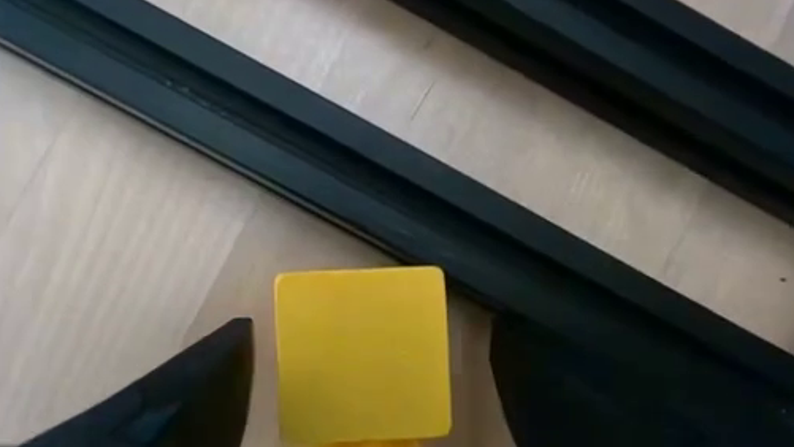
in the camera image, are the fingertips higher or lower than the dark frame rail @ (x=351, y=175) lower
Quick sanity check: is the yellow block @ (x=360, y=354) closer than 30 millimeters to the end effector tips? yes
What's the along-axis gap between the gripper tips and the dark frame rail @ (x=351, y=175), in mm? 9 millimeters
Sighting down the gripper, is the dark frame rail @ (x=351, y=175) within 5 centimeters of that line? yes
